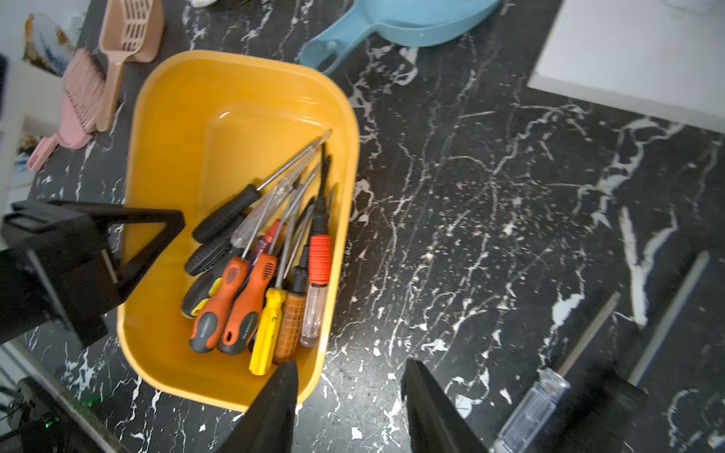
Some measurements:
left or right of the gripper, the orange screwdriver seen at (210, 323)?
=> Should be left.
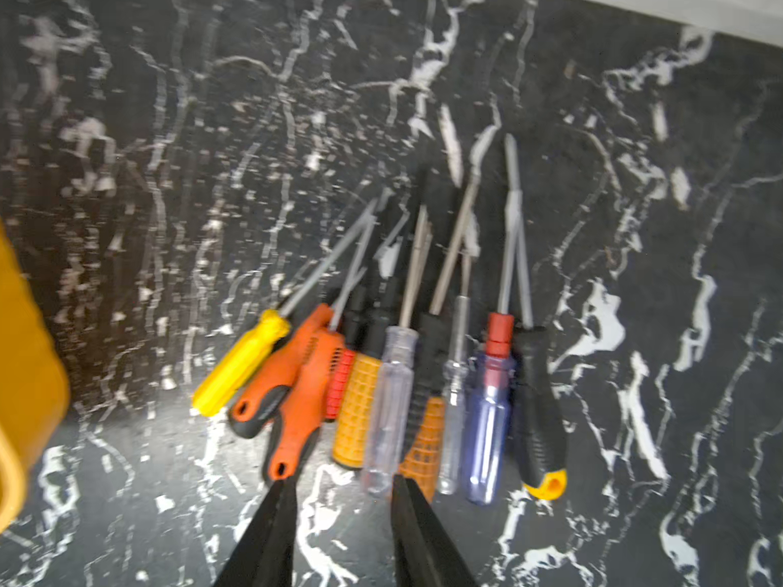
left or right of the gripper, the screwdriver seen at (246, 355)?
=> Should be left.
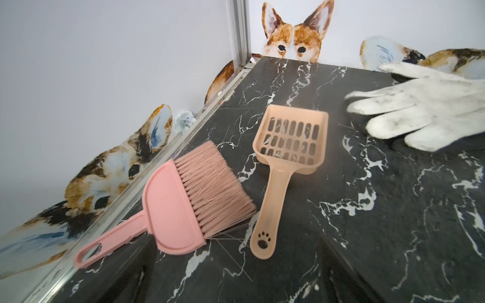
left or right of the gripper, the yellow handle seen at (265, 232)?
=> Should be right.
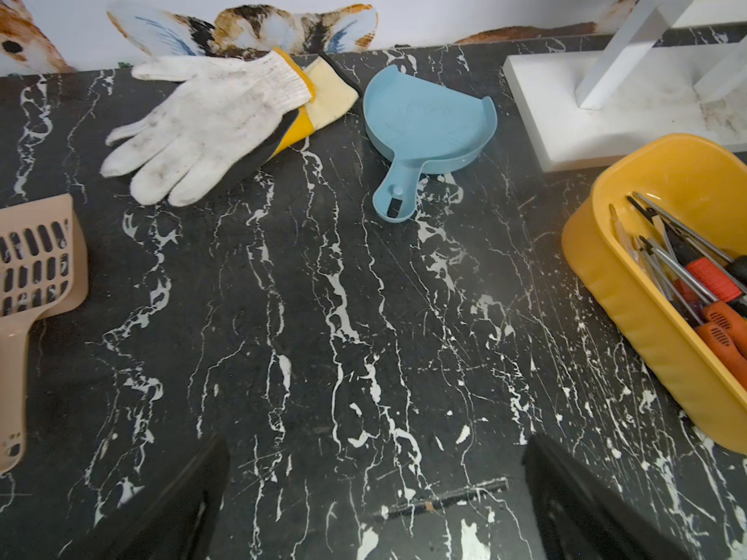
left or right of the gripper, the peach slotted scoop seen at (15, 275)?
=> Should be left.
